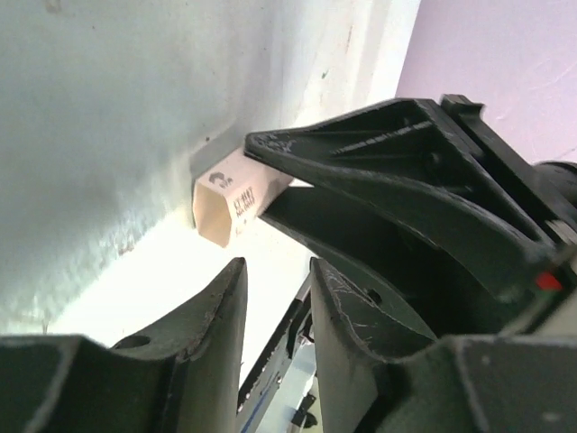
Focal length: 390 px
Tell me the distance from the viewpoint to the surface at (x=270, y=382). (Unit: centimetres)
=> Around 44.0cm
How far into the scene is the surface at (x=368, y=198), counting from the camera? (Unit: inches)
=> Around 6.0in
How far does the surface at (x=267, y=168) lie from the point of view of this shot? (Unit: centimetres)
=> Around 17.3cm
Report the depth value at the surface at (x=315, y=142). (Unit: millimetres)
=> Around 176mm
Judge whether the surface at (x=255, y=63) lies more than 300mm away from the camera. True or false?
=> False
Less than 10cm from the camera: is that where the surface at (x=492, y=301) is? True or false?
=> False
